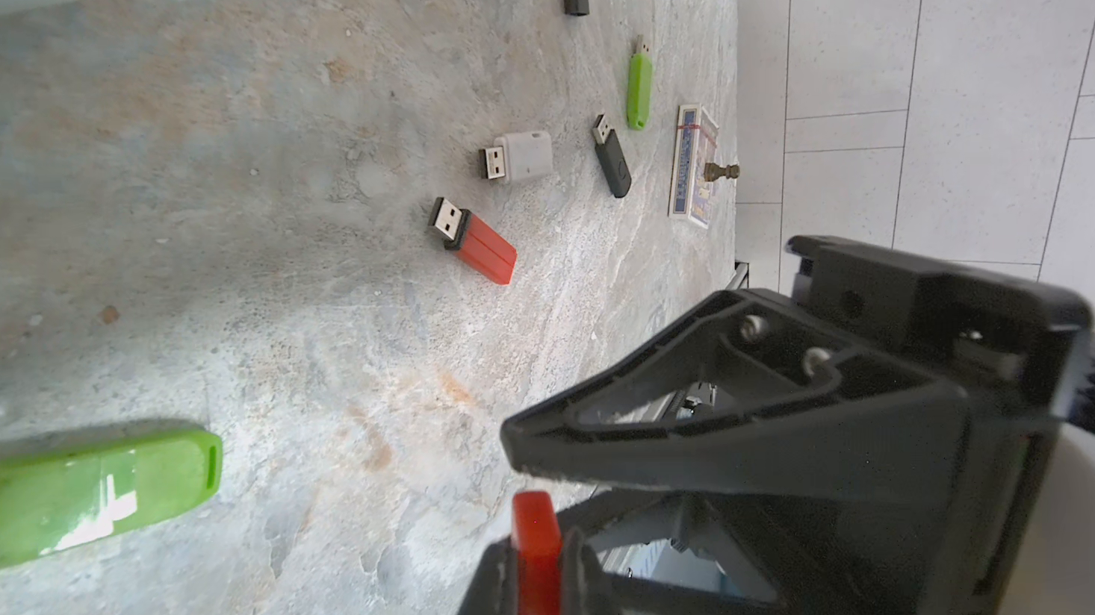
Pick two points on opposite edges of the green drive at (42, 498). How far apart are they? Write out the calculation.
Real size ≈ 1.9 cm
Edges: (29, 455), (58, 551)
Apparent size = √((58 − 29)² + (551 − 455)²) = 100 px
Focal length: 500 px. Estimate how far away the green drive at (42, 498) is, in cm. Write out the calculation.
Distance from the camera = focal length × real size ÷ apparent size = 500 × 1.9 ÷ 100 = 9.5 cm
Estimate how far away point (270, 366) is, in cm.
14.1
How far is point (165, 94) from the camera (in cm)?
11.4
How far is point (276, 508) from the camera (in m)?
0.146
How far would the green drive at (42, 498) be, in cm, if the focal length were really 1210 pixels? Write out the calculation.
Distance from the camera = focal length × real size ÷ apparent size = 1210 × 1.9 ÷ 100 = 23.0 cm
